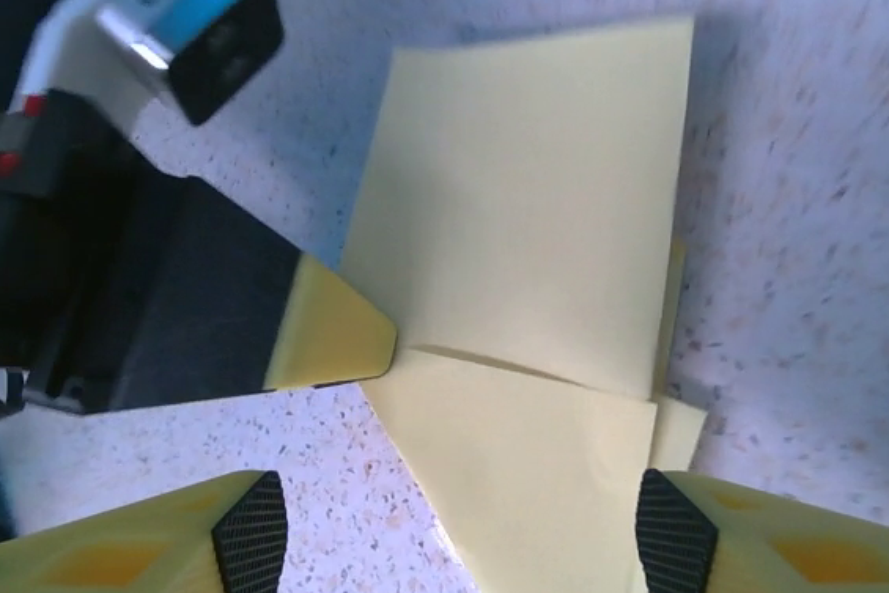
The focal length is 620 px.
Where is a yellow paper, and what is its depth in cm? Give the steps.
Position in the image: (524, 463)
Edges: (475, 581), (521, 375)
Apparent size = √((521 - 475)² + (581 - 375)²) = 211 px
True size ≈ 6.3 cm
Distance from the camera = focal length × true size / apparent size = 620 × 6.3 / 211 = 18.5 cm
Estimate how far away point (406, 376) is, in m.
0.20
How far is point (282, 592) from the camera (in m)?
0.23
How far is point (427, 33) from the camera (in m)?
0.24
